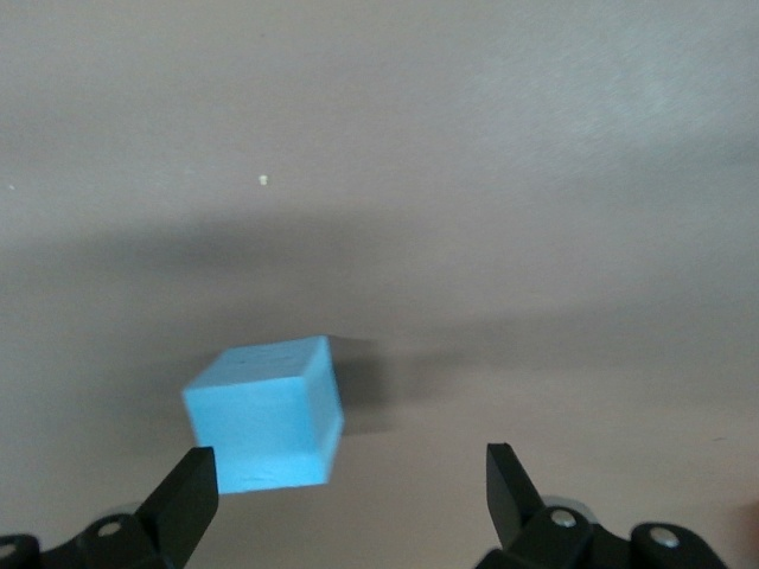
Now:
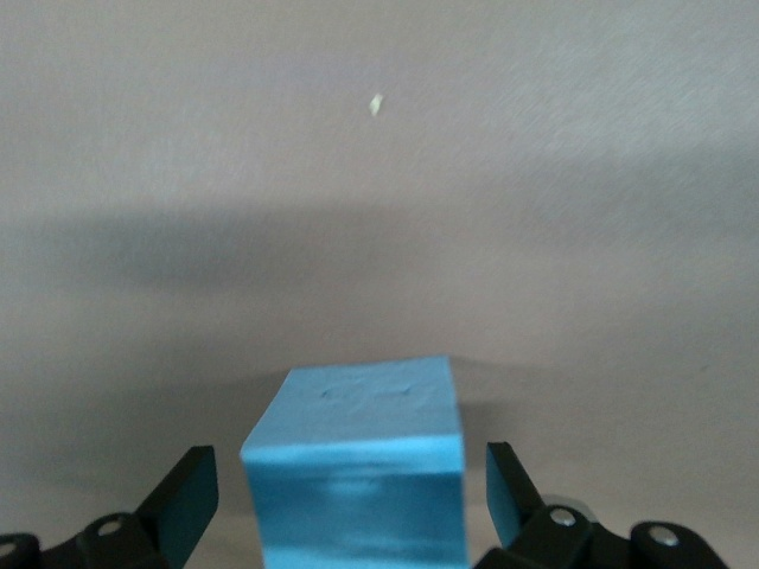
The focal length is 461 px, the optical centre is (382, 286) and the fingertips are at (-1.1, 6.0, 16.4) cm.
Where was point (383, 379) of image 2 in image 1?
[279, 351]
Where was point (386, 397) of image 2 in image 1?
[276, 360]
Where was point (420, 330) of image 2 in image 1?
[307, 319]
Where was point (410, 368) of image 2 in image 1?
[298, 343]
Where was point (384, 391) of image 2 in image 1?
[277, 357]
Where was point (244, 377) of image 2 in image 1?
[198, 355]
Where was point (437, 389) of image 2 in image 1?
[306, 354]
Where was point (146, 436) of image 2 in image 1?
[135, 399]
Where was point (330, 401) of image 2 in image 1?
[243, 364]
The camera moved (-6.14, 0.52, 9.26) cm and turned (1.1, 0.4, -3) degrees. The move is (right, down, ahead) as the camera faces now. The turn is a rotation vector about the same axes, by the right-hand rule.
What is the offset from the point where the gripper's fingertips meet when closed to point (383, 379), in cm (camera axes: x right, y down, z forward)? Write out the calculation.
In image 1: (279, 351)
Lens distortion: small
Corrected for the turn = (279, 351) rotated by (-1.1, -0.4, 3) degrees = (272, 355)
Shift in x = 272 - 383 = -111 px
Pixels from centre = 272 - 382 = -110 px
Depth = (focal length × move right - pixels from centre × move ahead) / shift = (461 × (-6.14) - (-110) × 9.26) / (-111) = (-2830.54 - (-1018.6)) / (-111) = -1811.94 / (-111) = 16.3 cm
Right of the camera = (x - centre x) × depth / focal length = (383 - 382) × 16.3 / 461 = 0.0 cm
Down from the camera = (y - centre y) × depth / focal length = (379 - 286) × 16.3 / 461 = 3.3 cm
Offset = (right, down, depth) - fingertips = (0.0, 3.3, 16.3) - (-1.1, 6.0, 16.4) = (1.1, -2.7, -0.1) cm
Would the fingertips close on that exact spot? no
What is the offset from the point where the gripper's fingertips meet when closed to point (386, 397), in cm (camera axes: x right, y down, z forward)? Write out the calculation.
In image 1: (276, 360)
Lens distortion: small
Corrected for the turn = (276, 360) rotated by (-1.1, -0.4, 3) degrees = (268, 363)
Shift in x = 268 - 386 = -118 px
Pixels from centre = 268 - 382 = -114 px
Depth = (focal length × move right - pixels from centre × move ahead) / shift = (461 × (-6.14) - (-114) × 9.26) / (-118) = (-2830.54 - (-1055.64)) / (-118) = -1774.9 / (-118) = 15.0 cm
Right of the camera = (x - centre x) × depth / focal length = (386 - 382) × 15.0 / 461 = 0.1 cm
Down from the camera = (y - centre y) × depth / focal length = (397 - 286) × 15.0 / 461 = 3.6 cm
Offset = (right, down, depth) - fingertips = (0.1, 3.6, 15.0) - (-1.1, 6.0, 16.4) = (1.2, -2.4, -1.4) cm
Would the fingertips close on that exact spot? no
